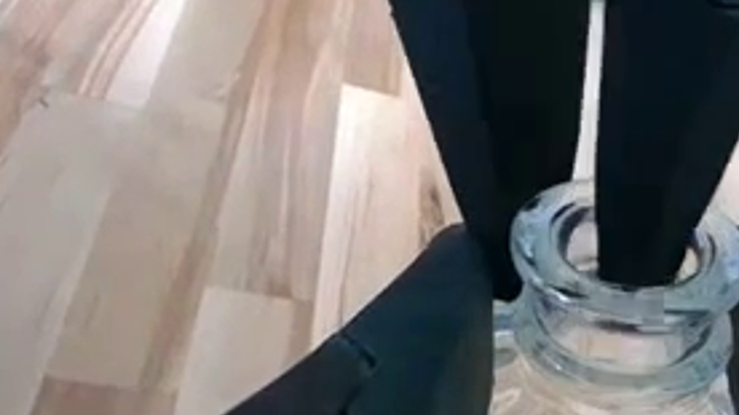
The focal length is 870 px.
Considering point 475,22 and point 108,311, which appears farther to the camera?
point 108,311

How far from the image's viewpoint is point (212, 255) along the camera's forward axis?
0.38 meters

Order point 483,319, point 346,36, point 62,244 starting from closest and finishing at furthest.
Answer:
point 483,319, point 62,244, point 346,36

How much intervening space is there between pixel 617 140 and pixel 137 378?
277 millimetres

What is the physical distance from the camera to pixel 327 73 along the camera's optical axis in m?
0.47

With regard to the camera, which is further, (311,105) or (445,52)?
(311,105)

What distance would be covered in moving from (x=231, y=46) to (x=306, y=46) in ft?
0.13

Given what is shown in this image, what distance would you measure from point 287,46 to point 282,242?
0.442 feet

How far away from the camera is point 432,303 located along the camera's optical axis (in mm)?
83

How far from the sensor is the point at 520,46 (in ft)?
0.32

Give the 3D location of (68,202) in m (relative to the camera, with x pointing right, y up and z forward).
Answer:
(-0.117, 0.004, 0.375)

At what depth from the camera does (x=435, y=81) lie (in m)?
0.10

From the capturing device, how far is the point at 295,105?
450 millimetres

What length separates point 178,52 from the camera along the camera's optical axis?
0.45 metres

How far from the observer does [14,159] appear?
1.252 feet

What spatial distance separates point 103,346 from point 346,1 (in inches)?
10.48

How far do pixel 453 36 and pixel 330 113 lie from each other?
1.188ft

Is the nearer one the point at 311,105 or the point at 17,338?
the point at 17,338

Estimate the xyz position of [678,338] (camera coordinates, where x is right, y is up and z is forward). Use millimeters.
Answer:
(34, -15, 94)

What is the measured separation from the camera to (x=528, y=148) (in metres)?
0.10

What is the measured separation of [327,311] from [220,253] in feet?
0.17

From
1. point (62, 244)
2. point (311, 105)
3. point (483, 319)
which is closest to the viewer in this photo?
point (483, 319)

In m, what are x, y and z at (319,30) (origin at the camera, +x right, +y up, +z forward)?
(-0.027, 0.100, 0.497)
